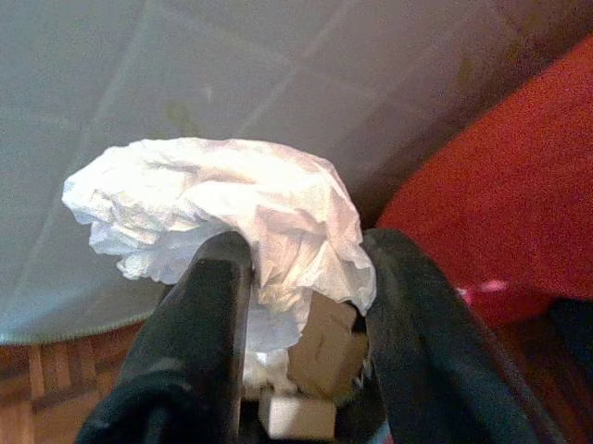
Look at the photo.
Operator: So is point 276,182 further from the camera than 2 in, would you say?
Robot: yes
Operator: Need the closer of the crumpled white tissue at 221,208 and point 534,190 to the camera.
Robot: crumpled white tissue at 221,208
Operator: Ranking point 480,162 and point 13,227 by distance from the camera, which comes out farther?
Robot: point 13,227
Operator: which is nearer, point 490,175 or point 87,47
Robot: point 87,47
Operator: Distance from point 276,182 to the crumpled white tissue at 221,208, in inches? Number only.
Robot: 0.6
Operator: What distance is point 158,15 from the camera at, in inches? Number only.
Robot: 7.7
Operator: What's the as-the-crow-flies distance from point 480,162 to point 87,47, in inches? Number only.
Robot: 9.6
